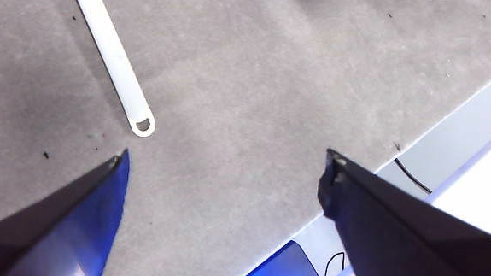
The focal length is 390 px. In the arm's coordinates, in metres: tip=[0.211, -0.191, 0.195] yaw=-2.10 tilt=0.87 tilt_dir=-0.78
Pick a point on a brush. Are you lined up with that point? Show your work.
Brush: at (105, 46)
Where the gripper would land if lowered straight down: (158, 231)
Error right in the picture ≈ -0.057 m
Error up in the picture ≈ 0.141 m
Picture right, in the arm's axes = (cos(yaw), sin(yaw)) = (cos(-2.10), sin(-2.10)) = (-0.505, -0.863)
Picture up, in the arm's axes = (-sin(yaw), cos(yaw)) = (0.863, -0.505)
Move = error right × picture right + error up × picture up = -0.057 × (-0.505, -0.863) + 0.141 × (0.863, -0.505) = (0.150, -0.022) m
Goal = tip + move = (0.211, -0.191) + (0.150, -0.022) = (0.361, -0.213) m
Distance to move = √(0.150² + (-0.022)²) = 0.152 m
Lined up (within 0.02 m)? 0.152 ≥ 0.02, so no
